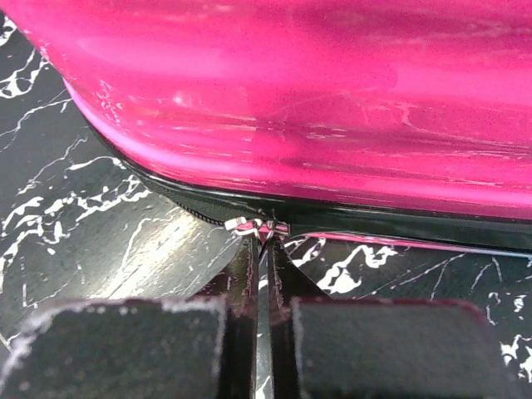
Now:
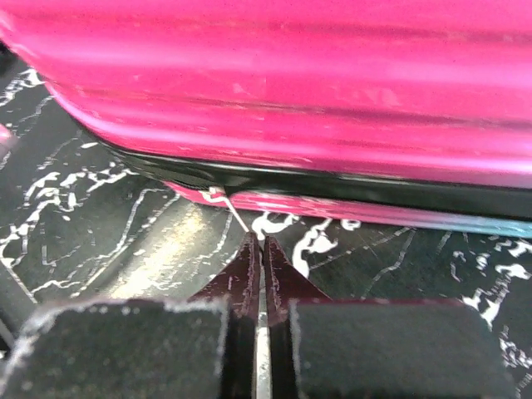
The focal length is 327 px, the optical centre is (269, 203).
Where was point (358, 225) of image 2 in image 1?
[383, 262]
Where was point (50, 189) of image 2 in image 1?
[32, 217]
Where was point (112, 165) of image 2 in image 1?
[105, 189]
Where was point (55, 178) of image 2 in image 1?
[37, 204]
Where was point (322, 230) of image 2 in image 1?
[344, 267]
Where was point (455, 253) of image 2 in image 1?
[490, 295]
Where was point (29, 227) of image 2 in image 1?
[6, 261]
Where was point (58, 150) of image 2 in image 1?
[41, 171]
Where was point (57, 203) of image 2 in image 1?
[40, 233]
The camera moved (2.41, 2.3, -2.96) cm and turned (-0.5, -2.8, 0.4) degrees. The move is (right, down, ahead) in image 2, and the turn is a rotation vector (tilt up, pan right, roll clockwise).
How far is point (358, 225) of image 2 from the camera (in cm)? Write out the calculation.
Match in image 1: (383, 262)
Lens distortion: small
With the camera's turn undone = (383, 262) rotated by (0.5, 2.8, -0.4) degrees = (401, 259)
Disparity in x = 401 − 358 = 43 px
Pixels from centre = 401 − 269 = 132 px
Depth = (focal length × move right − pixels from centre × move ahead) / disparity = (327 × 2.41 − 132 × (-2.96)) / 43 = (788.07 − (-390.72)) / 43 = 1178.79 / 43 = 27.4 cm
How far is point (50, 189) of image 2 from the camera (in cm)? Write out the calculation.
Match in image 1: (32, 217)
Lens distortion: small
With the camera's turn undone = (32, 217) rotated by (0.5, 2.8, -0.4) degrees = (56, 215)
Disparity in y = 215 − 189 = 26 px
Pixels from centre = 215 − 203 = 12 px
Depth = (focal length × move down − pixels from centre × move ahead) / disparity = (327 × 2.3 − 12 × (-2.96)) / 26 = (752.1 − (-35.52)) / 26 = 787.62 / 26 = 30.3 cm
